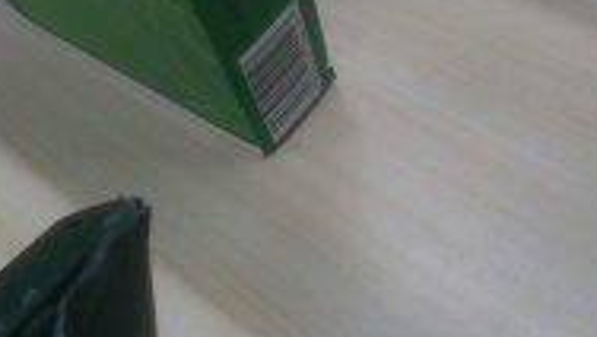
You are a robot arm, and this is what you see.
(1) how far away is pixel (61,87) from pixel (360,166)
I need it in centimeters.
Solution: Approximately 9.0cm.
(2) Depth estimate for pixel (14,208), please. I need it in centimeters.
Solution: Around 17.8cm.
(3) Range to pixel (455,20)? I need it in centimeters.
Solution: That's 18.2cm.
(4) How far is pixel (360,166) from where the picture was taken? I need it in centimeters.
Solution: The depth is 16.4cm.
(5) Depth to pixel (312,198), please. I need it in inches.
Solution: 6.4in or so.
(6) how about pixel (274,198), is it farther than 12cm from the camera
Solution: Yes.
